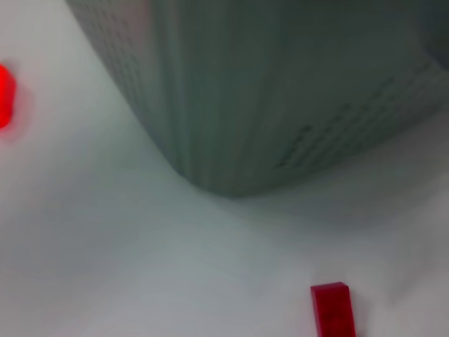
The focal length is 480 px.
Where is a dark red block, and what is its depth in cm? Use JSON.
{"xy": [331, 308], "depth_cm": 22.1}
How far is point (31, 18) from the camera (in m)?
0.289
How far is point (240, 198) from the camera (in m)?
0.245
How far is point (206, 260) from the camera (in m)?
0.235
